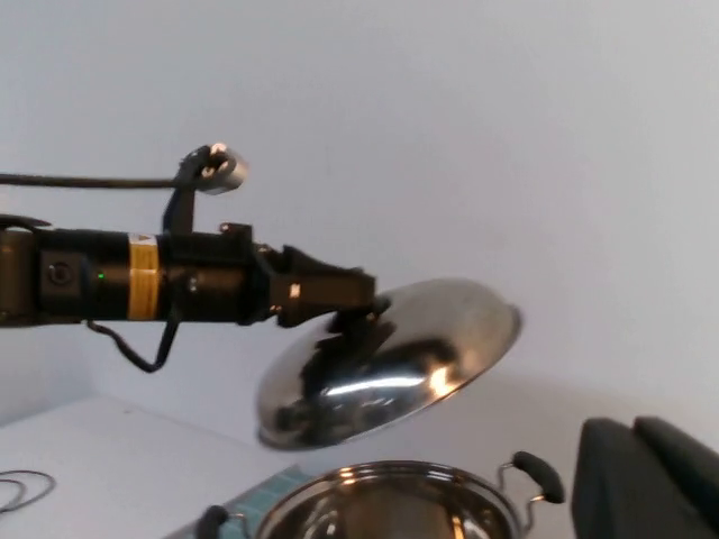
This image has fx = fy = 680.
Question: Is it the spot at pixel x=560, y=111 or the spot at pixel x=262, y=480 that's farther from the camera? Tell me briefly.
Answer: The spot at pixel x=262, y=480 sits farther back.

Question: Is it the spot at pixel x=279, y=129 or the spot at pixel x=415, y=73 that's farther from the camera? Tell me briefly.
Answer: The spot at pixel x=279, y=129 sits farther back.

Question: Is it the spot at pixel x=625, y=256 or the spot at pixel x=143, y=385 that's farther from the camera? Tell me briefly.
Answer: The spot at pixel x=143, y=385 sits farther back.

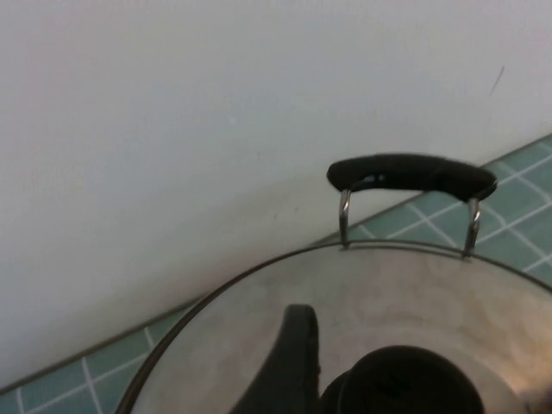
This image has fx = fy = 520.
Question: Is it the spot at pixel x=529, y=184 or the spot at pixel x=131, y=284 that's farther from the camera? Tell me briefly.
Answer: The spot at pixel x=529, y=184 sits farther back.

